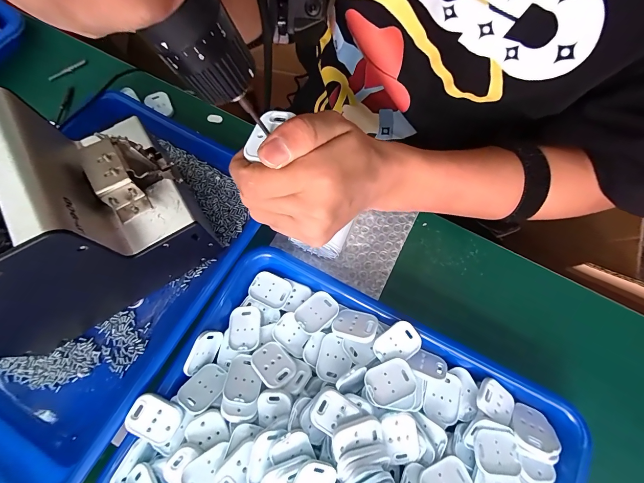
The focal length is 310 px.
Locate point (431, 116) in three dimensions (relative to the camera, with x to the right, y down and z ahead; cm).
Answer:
(10.8, -12.3, 30.3)

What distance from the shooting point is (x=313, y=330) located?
273 mm

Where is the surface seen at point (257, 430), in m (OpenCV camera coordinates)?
(-0.051, 0.149, 0.242)

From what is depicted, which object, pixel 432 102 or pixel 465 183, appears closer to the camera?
pixel 465 183

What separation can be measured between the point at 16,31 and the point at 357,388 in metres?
0.580

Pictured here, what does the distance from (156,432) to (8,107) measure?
9.86 inches

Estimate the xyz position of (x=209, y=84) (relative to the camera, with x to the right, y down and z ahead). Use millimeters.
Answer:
(-50, -70, 137)

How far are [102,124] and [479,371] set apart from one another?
457mm

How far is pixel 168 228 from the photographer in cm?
23.9

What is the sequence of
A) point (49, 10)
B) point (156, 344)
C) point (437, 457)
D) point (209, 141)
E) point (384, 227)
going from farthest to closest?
point (209, 141)
point (384, 227)
point (156, 344)
point (437, 457)
point (49, 10)

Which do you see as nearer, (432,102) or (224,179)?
(432,102)

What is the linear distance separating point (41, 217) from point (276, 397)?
199 millimetres

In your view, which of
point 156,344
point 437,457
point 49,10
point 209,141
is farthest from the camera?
point 209,141

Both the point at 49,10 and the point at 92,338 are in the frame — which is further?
the point at 92,338

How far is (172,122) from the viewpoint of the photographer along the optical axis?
0.366 metres

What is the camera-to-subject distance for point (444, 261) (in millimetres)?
325

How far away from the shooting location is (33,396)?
10.53 inches

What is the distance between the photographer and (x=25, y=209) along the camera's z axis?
6.72 inches

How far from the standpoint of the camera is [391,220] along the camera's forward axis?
1.089 ft

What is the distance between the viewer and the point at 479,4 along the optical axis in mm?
188

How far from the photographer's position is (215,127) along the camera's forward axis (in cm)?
39.9

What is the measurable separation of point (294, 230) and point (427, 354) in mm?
171

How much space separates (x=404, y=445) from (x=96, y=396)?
26.7 cm
